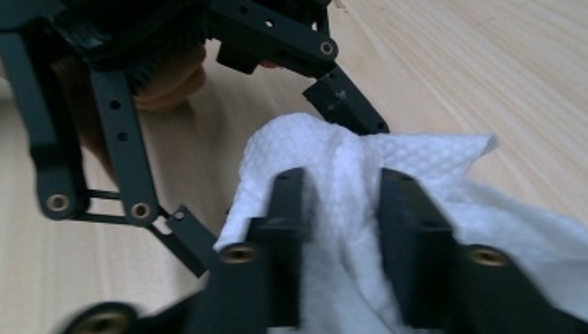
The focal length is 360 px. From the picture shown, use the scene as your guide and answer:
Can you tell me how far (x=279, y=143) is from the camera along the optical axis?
0.315ft

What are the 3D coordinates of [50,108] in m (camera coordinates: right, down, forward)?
(-0.073, -0.017, 0.110)

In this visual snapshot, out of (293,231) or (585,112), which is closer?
(293,231)

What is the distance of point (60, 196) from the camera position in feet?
0.362

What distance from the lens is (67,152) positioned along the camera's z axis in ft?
0.367

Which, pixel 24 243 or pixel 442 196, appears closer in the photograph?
pixel 442 196

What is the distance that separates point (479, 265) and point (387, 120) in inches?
5.22

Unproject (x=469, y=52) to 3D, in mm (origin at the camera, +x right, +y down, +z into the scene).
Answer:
(102, -67, 206)

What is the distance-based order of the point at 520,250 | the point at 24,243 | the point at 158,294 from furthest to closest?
the point at 24,243 → the point at 158,294 → the point at 520,250

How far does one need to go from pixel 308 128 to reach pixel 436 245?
45 millimetres

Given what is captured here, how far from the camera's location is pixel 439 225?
2.66 inches

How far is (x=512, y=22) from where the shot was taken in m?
0.216

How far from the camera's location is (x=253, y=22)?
0.128m

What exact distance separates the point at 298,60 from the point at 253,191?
0.223ft

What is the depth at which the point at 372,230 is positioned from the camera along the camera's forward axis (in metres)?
0.087

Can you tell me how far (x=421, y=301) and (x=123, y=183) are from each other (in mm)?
91

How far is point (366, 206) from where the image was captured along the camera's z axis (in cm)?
8.8

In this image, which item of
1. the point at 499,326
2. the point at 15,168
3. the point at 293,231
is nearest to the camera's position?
the point at 499,326

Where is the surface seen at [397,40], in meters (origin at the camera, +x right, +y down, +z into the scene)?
(0.065, -0.079, 0.223)

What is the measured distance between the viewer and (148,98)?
0.161 metres

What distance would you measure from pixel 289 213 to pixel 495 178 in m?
0.122

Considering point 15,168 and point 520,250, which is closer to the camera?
point 520,250

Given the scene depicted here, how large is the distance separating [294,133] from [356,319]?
48 millimetres
